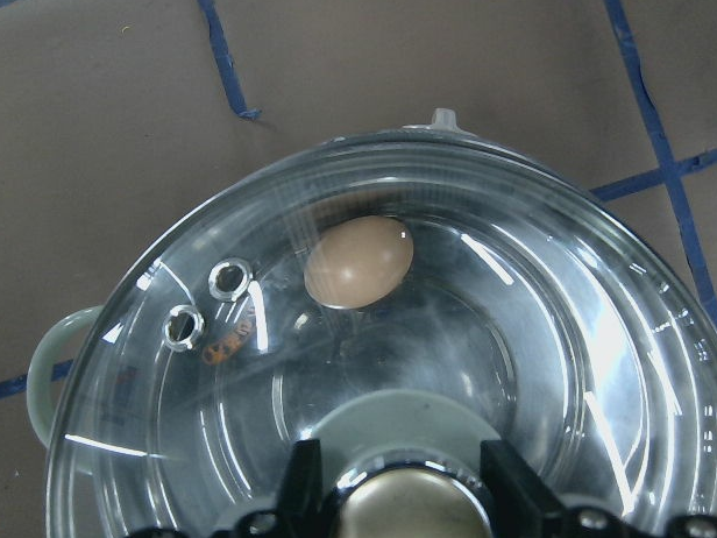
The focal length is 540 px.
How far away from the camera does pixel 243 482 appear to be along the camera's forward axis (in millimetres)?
252

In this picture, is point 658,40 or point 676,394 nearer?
point 676,394

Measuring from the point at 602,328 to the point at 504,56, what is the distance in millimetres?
192

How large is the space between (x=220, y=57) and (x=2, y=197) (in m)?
0.16

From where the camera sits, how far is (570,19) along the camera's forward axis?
13.01 inches

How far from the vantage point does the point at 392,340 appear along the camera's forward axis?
29.9 centimetres

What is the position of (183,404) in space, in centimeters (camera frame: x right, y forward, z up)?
(-7.6, 23.5, -5.9)

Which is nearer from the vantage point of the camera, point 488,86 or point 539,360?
point 539,360

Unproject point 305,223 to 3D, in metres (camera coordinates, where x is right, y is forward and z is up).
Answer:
(-0.023, 0.232, 0.020)

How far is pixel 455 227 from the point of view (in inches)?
9.56

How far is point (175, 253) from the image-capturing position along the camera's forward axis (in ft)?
0.69

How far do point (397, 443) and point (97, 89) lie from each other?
0.997 feet

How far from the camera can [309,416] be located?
0.29m

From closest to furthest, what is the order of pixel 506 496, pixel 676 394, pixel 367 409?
1. pixel 506 496
2. pixel 367 409
3. pixel 676 394

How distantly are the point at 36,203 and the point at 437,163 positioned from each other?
269mm

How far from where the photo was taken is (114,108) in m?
0.34

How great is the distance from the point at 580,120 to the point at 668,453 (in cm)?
20.5

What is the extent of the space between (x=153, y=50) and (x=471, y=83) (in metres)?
0.20

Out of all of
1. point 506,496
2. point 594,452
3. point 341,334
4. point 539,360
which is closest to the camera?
point 506,496

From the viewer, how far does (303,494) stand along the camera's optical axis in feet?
0.40

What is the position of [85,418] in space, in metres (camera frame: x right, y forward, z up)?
(-0.104, 0.205, -0.057)

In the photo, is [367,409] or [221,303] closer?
[367,409]

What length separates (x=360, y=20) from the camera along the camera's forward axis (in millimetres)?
335
